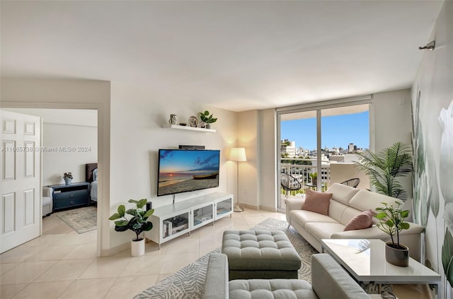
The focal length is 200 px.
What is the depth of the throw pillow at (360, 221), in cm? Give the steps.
Edges: (344, 228), (372, 223)
Actual size ~ 32.9 cm
Apparent size = sqrt((372 - 344)**2 + (228 - 223)**2) = 28 px
Distance from the camera = focal length * actual size / apparent size = 200 * 32.9 / 28 = 235.0 cm
